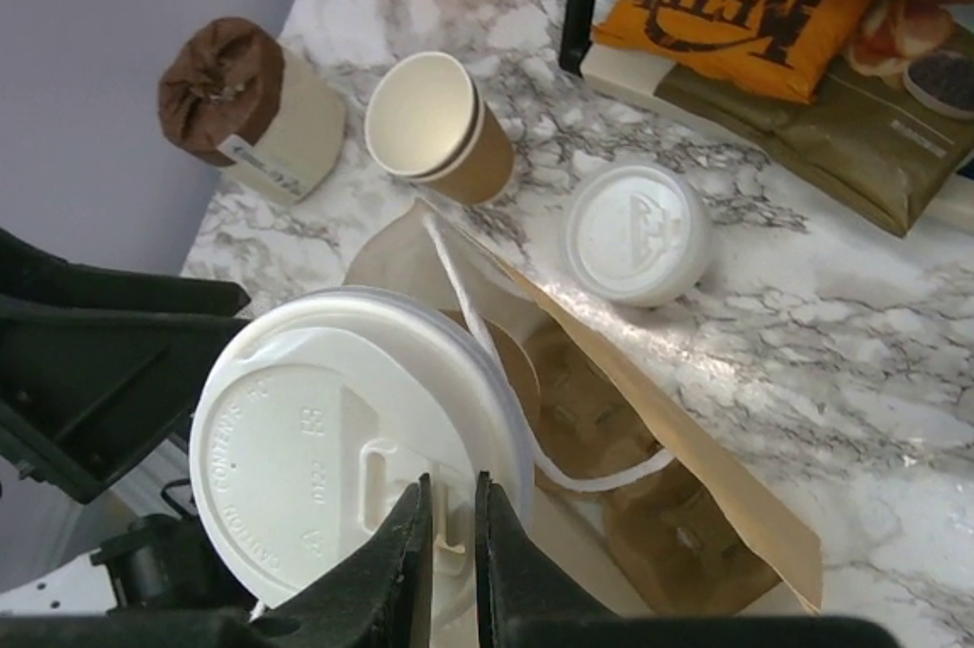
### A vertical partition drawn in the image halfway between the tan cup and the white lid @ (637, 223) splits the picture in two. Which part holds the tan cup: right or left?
left

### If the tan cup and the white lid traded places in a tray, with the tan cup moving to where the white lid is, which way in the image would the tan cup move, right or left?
right

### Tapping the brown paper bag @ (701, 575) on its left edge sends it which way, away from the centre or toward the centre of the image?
away from the centre

